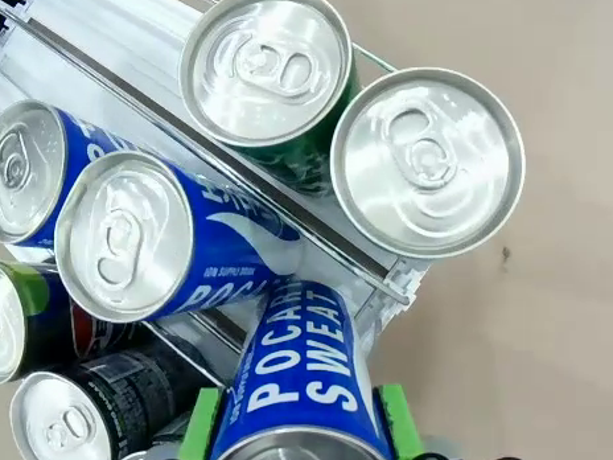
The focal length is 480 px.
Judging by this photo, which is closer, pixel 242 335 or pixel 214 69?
pixel 214 69

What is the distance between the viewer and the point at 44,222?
0.145m

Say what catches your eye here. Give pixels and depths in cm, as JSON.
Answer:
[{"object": "dispenser", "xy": [78, 20], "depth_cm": 30.4}, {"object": "blue Pocari Sweat can", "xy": [297, 422], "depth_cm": 10.1}]

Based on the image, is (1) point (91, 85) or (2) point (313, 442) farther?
(1) point (91, 85)

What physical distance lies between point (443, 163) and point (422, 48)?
172 millimetres

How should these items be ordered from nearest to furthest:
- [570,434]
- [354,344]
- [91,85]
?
[354,344] → [570,434] → [91,85]

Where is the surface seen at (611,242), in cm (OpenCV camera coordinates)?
(17.9, 0.5, 24.1)

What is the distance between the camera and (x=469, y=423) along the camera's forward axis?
0.818 feet

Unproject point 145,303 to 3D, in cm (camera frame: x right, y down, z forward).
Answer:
(-4.8, 2.1, 13.5)

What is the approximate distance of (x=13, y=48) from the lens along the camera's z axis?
12.37 inches

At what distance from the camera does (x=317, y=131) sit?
0.132 metres

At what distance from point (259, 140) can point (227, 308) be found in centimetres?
15.4

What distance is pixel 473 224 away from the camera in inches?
4.83

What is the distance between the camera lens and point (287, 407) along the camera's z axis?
0.353 feet

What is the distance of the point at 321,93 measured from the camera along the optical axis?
0.130 meters

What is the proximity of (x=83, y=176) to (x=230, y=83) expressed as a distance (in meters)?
0.054

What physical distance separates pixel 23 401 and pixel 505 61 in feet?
1.000

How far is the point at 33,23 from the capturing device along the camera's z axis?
31.2 cm
